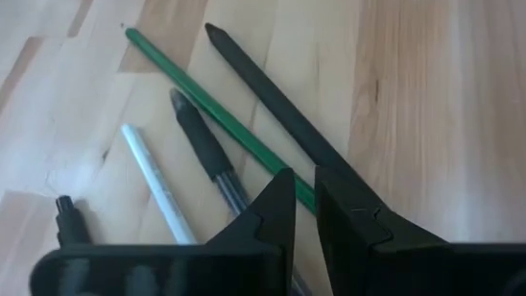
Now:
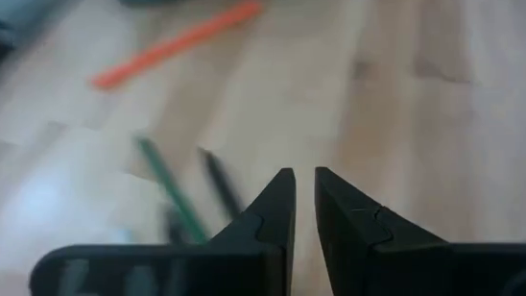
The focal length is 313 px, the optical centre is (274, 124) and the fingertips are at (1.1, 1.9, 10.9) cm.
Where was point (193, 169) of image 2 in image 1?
[198, 50]
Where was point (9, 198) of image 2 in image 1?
[1, 124]
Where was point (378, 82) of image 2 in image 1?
out of view
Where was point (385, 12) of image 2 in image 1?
out of view
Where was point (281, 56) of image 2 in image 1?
out of view
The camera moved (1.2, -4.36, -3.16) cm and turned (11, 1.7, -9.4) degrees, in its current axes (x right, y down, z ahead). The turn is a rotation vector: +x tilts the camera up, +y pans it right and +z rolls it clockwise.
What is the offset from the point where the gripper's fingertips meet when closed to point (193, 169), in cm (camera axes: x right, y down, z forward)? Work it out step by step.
Same point in image 1: (198, 50)
Lens distortion: small
Without the rotation = (198, 50) rotated by (-11, -1.7, 9.4) degrees = (199, 99)
Shift in y = 99 − 169 = -70 px
Pixels from centre = 99 − 124 = -25 px
Depth = (focal length × move down − pixels from centre × move ahead) ÷ shift = (313 × (-4.36) − (-25) × (-3.16)) ÷ (-70) = (-1364.68 − 79) ÷ (-70) = -1443.68 ÷ (-70) = 20.6 cm
Right of the camera = (x − centre x) × depth ÷ focal length = (193 − 274) × 20.6 ÷ 313 = -5.3 cm
Down from the camera = (y − centre y) × depth ÷ focal length = (169 − 124) × 20.6 ÷ 313 = 3.0 cm
Offset = (right, down, depth) − fingertips = (-5.3, 3.0, 20.6) − (1.1, 1.9, 10.9) = (-6.4, 1.1, 9.7) cm
Between the fingers? no
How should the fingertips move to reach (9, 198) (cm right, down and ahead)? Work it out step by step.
Same point in image 1: (1, 124)
Lens distortion: small
Without the rotation = (1, 124) rotated by (-11, -1.7, 9.4) degrees = (-18, 138)
Shift in y = 138 − 198 = -60 px
Pixels from centre = 138 − 124 = 14 px
Depth = (focal length × move down − pixels from centre × move ahead) ÷ shift = (313 × (-4.36) − 14 × (-3.16)) ÷ (-60) = (-1364.68 − (-44.24)) ÷ (-60) = -1320.44 ÷ (-60) = 22.0 cm
Right of the camera ≈ -18.9 cm
Down from the camera ≈ 5.2 cm
Offset = (right, down, depth) − fingertips = (-18.9, 5.2, 22.0) − (1.1, 1.9, 10.9) = (-20.0, 3.3, 11.1) cm
Between the fingers? no
